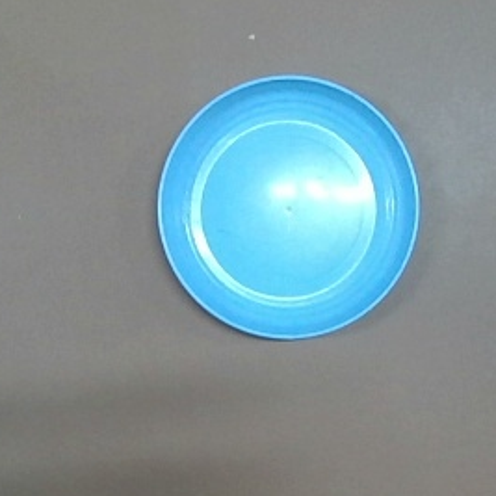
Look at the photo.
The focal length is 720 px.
Tell me how wide the plate at <288, 194> is. [metres] Just the number. -> 0.196
